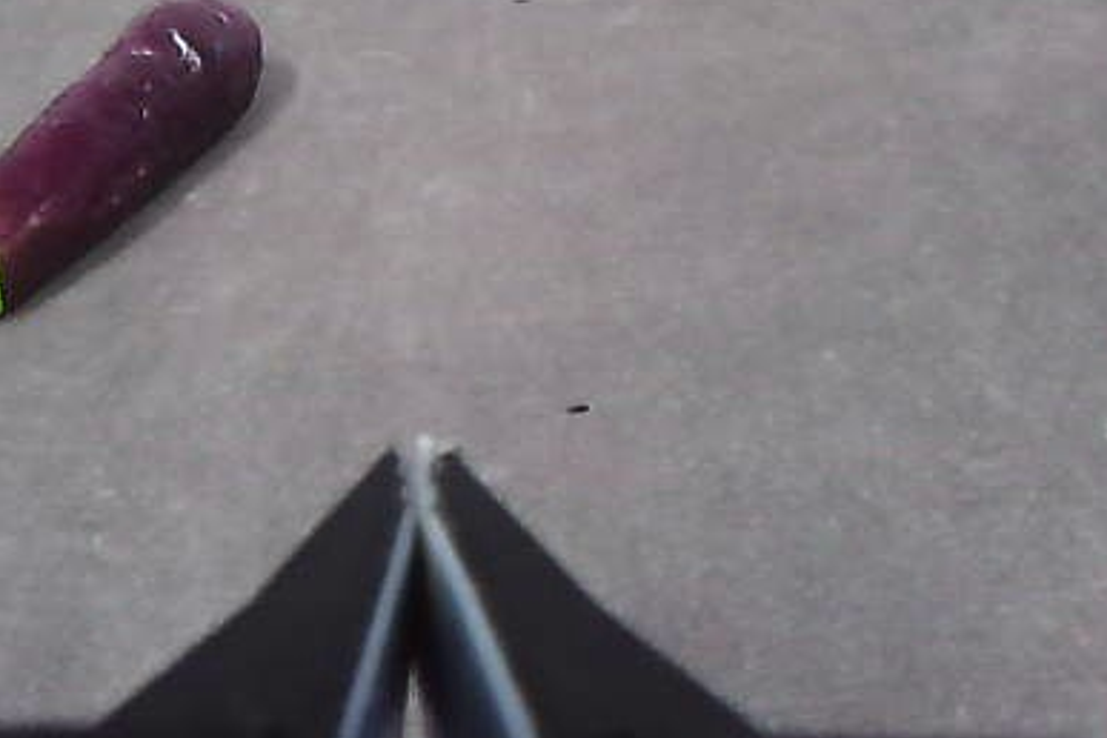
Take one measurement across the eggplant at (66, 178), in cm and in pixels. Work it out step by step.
Real size: about 3.7 cm
Endpoints: (20, 131), (115, 227)
Size in the image = sqrt((115 - 20)^2 + (227 - 131)^2) = 135 px
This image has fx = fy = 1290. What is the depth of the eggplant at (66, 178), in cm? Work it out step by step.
Distance = focal length * real size / size in the image = 1290 * 3.7 / 135 = 35.4 cm
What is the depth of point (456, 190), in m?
0.395
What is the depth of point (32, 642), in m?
0.259
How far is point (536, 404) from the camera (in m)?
0.313
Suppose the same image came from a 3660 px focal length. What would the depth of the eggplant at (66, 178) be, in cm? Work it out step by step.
Distance = focal length * real size / size in the image = 3660 * 3.7 / 135 = 100.3 cm
